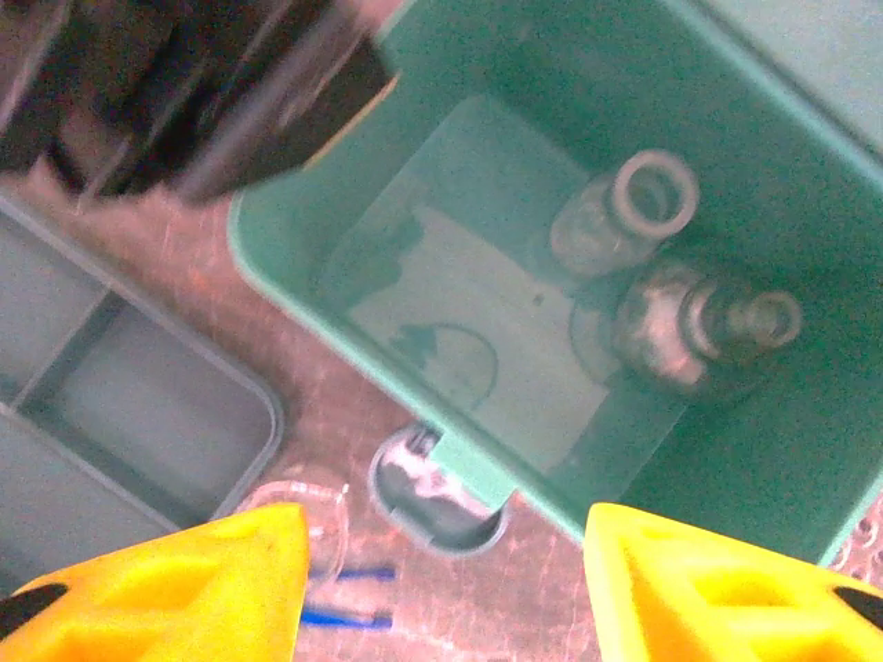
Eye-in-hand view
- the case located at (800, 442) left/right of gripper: Right
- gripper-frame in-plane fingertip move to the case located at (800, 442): Right by 129 mm, then down by 51 mm
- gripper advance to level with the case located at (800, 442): 89 mm
